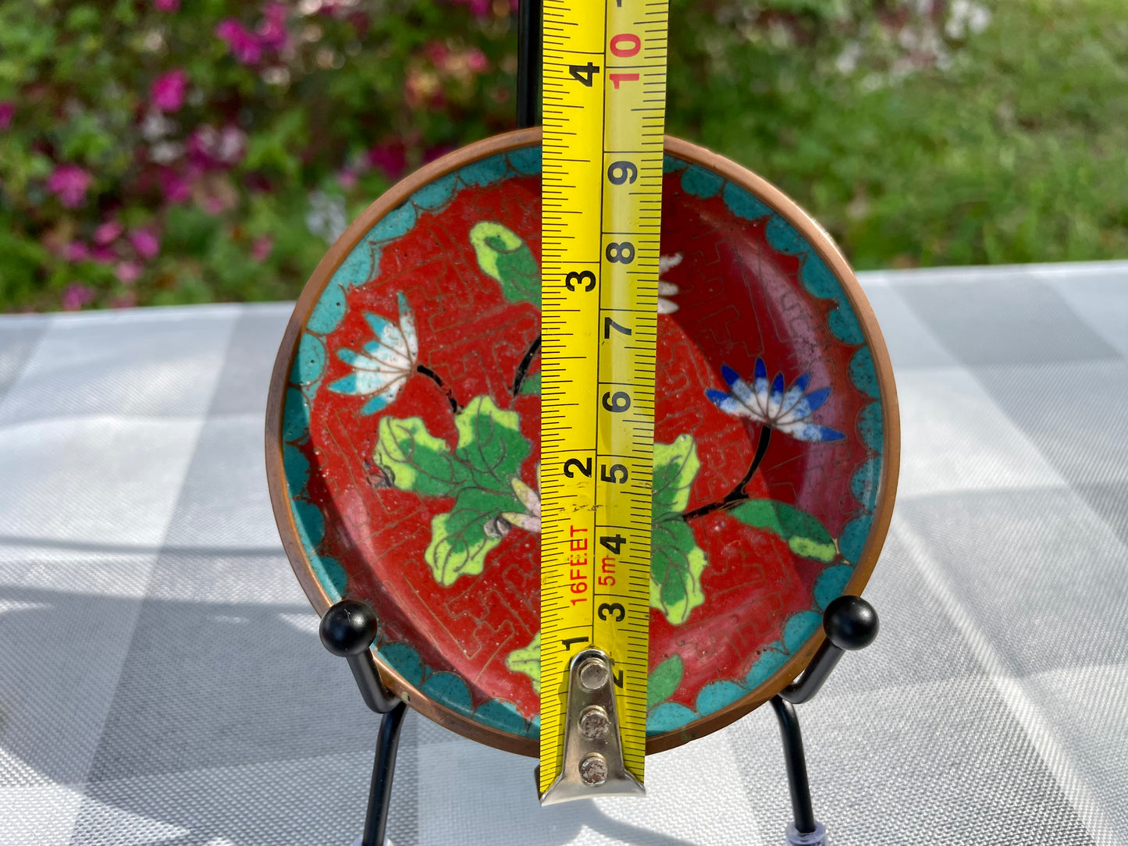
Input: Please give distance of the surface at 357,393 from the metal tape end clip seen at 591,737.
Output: 63 millimetres
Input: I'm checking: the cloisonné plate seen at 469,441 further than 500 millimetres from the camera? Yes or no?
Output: no
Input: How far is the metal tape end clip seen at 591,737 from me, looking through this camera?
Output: 207 millimetres
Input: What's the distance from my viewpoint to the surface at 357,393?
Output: 224 millimetres
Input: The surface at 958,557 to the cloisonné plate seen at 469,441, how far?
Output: 110 millimetres
